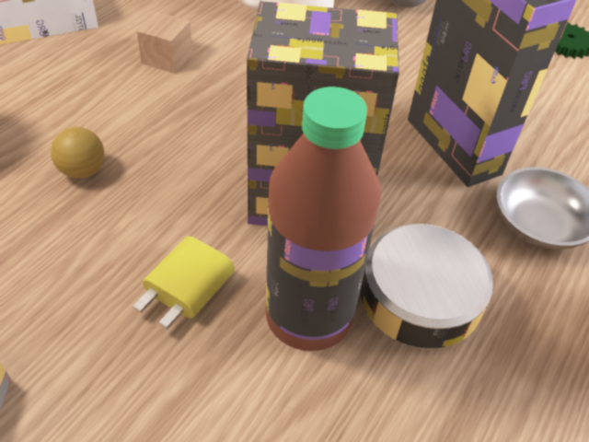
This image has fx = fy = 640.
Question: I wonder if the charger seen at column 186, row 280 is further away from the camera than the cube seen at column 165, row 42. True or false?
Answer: False.

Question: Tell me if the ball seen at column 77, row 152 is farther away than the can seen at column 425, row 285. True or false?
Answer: True.

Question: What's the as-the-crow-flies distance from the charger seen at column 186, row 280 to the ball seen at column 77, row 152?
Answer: 0.139 metres.

